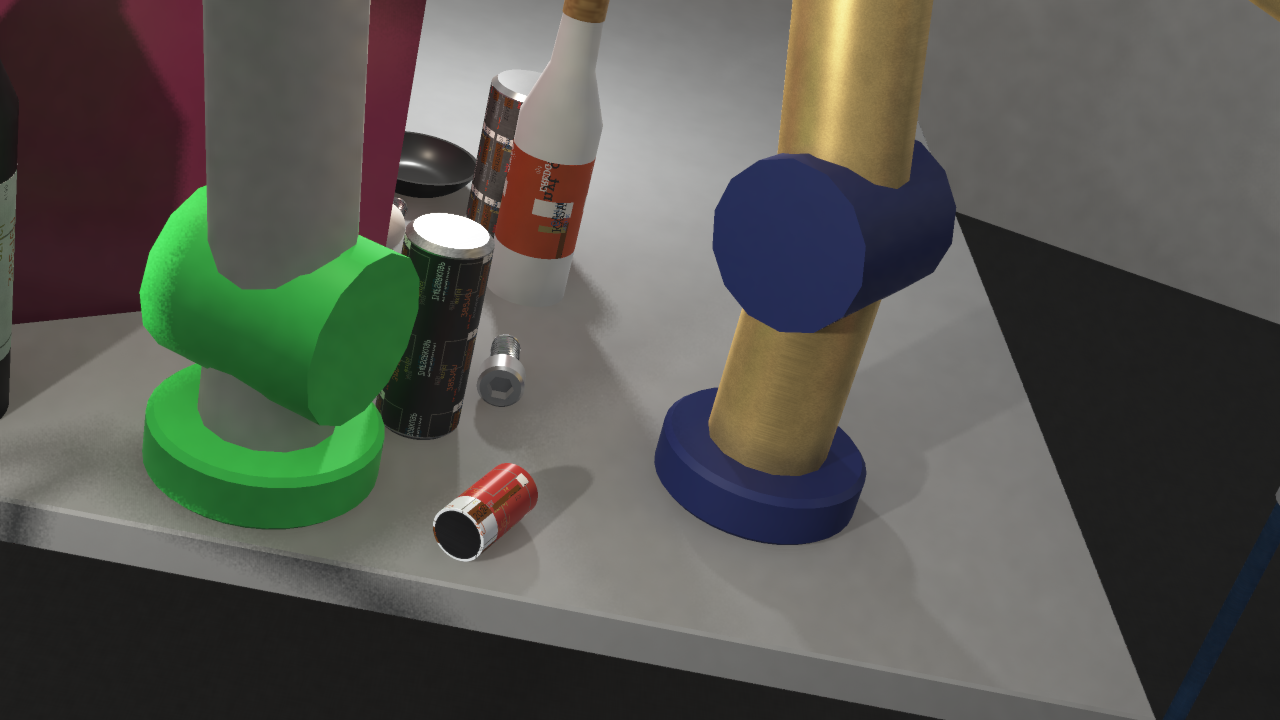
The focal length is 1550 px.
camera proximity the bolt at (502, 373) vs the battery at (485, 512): The battery
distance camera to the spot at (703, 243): 130.3 centimetres
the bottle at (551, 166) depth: 108.1 centimetres
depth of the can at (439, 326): 91.0 centimetres
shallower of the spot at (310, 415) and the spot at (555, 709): The spot at (310, 415)
